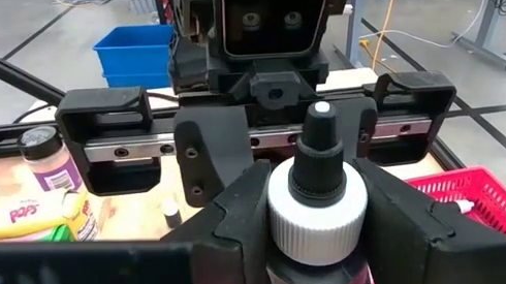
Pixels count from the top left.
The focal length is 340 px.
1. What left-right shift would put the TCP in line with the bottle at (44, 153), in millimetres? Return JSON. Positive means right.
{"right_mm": -298}
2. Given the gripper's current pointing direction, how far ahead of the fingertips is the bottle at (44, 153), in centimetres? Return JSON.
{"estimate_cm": 27.0}
